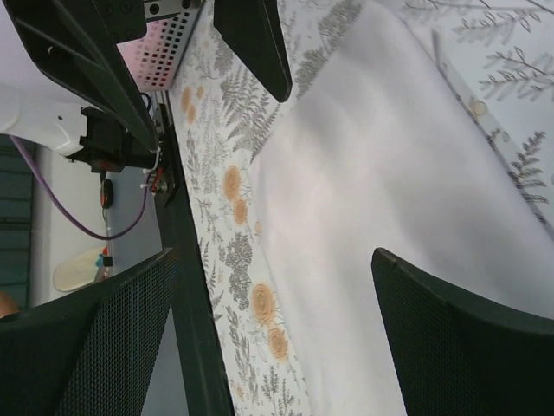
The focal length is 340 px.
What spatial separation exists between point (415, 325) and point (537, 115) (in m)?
0.133

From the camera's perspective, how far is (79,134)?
1.596 ft

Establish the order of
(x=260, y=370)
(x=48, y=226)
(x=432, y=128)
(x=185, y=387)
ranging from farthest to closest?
1. (x=48, y=226)
2. (x=185, y=387)
3. (x=260, y=370)
4. (x=432, y=128)

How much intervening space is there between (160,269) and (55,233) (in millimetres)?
2613

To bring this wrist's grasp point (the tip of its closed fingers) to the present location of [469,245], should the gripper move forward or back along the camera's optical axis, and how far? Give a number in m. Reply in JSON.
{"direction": "forward", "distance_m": 0.037}

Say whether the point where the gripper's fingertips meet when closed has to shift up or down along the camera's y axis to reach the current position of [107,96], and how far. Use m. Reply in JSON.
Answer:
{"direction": "up", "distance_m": 0.069}

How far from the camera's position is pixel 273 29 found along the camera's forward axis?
167 millimetres

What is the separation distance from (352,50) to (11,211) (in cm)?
261.1

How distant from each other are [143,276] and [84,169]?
2801mm

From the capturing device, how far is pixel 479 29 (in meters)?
0.187

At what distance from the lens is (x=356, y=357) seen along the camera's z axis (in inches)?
9.65

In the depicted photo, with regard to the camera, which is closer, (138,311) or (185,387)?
(138,311)

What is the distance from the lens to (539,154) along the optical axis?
16.2 cm

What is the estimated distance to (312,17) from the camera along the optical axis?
0.301m

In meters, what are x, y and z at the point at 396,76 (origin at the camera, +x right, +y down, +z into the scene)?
(0.080, -0.091, 0.229)

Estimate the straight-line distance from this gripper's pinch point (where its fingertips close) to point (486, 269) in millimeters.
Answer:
117

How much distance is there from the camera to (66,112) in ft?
1.555

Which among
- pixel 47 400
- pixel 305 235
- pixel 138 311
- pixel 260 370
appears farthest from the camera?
pixel 260 370

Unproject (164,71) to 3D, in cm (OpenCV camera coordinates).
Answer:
(-18.5, -23.1, 55.7)

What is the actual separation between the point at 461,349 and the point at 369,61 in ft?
0.733

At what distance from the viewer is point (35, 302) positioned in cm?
202.4

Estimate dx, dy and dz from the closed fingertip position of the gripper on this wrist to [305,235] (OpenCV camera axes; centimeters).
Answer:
(2.5, 0.1, 14.7)

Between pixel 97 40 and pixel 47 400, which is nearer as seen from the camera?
pixel 47 400

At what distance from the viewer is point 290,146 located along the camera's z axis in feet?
1.041

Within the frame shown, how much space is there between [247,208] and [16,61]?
63.8 cm

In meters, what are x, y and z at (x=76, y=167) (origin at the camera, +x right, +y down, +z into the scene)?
(-1.482, -0.325, 2.490)

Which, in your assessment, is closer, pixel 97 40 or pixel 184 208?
pixel 97 40
